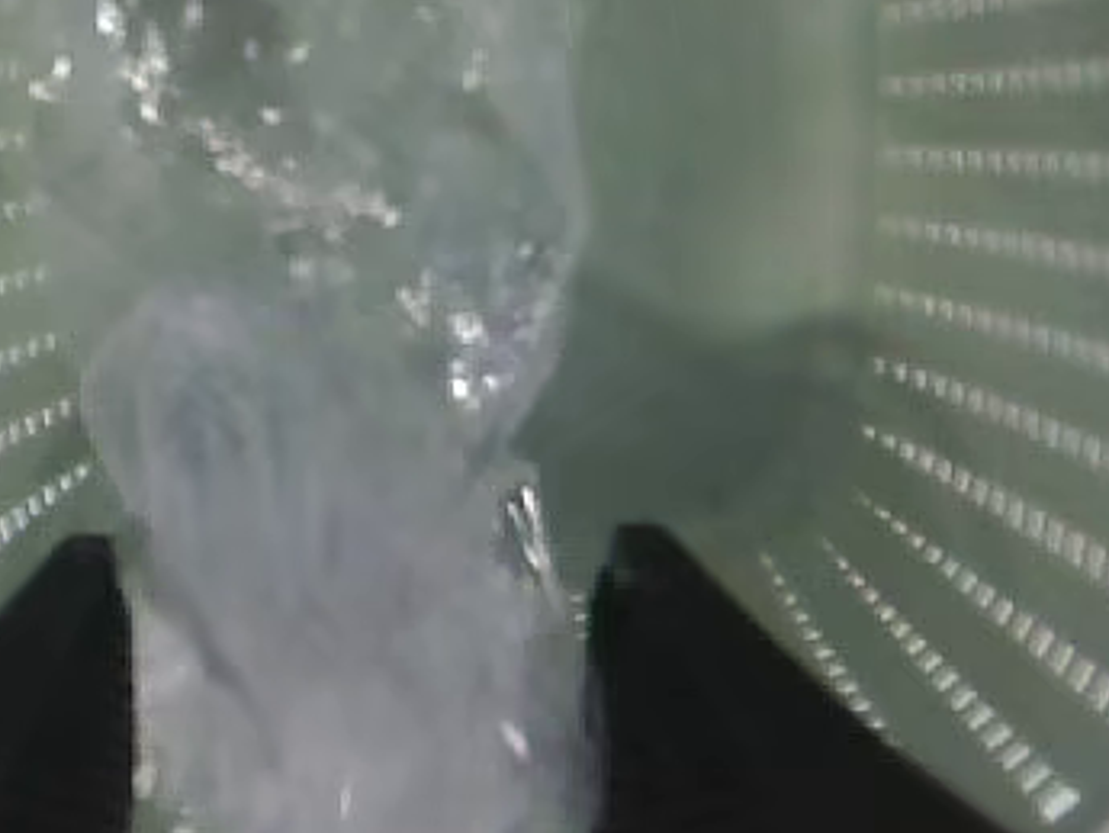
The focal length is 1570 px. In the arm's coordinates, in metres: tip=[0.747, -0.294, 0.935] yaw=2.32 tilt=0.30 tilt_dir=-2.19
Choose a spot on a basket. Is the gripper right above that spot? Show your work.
Basket: pixel (1007, 178)
Where the gripper would land: (387, 301)
Gap right in the image ≈ 0.083 m
Gap up in the image ≈ 0.023 m
Image right, in the arm's axes = (cos(yaw), sin(yaw)) = (cos(2.32), sin(2.32)) = (-0.681, 0.732)
Image up, in the arm's axes = (-sin(yaw), cos(yaw)) = (-0.732, -0.681)
Move = gap right * image right + gap up * image up = 0.083 * (-0.681, 0.732) + 0.023 * (-0.732, -0.681) = (-0.073, 0.045) m
Goal = tip + move = (0.747, -0.294) + (-0.073, 0.045) = (0.674, -0.249) m
Length of the move = sqrt((-0.073)^2 + 0.045^2) = 0.086 m
Lined up (within 0.02 m)? 0.086 >= 0.02, so no
